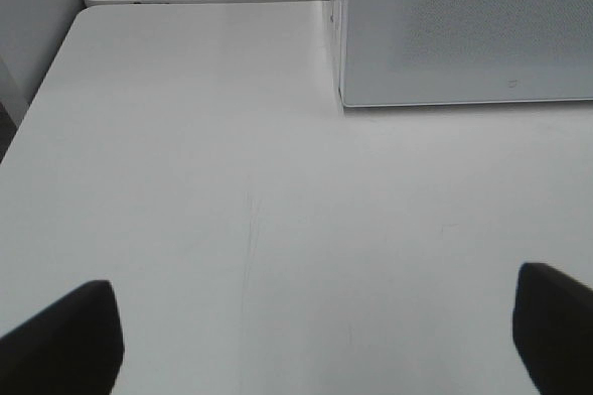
Give the distance from the end effector fingertips to the microwave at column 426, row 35. In centimeters, please. Just the number.
=> 41.6
